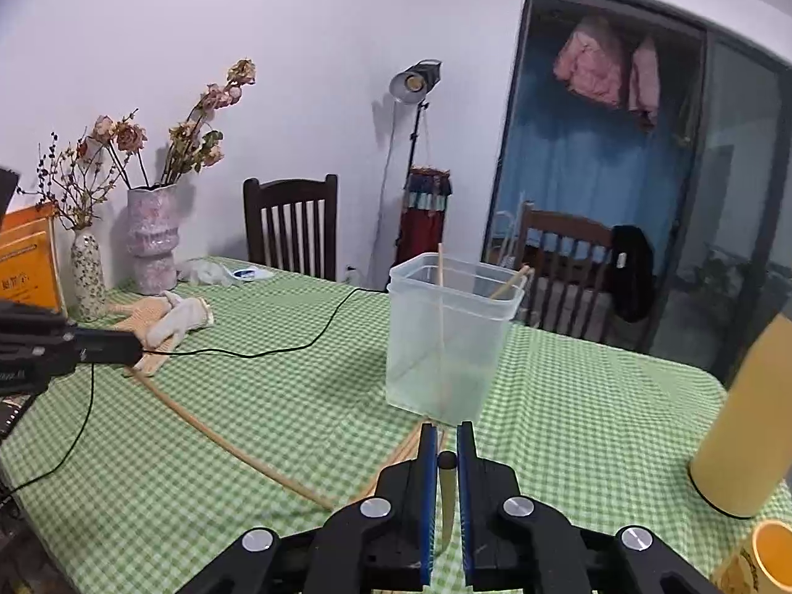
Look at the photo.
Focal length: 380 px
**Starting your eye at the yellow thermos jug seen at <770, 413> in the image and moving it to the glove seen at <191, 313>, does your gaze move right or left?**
left

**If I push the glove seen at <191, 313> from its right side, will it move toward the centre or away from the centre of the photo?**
away from the centre

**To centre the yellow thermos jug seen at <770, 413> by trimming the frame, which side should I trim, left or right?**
left

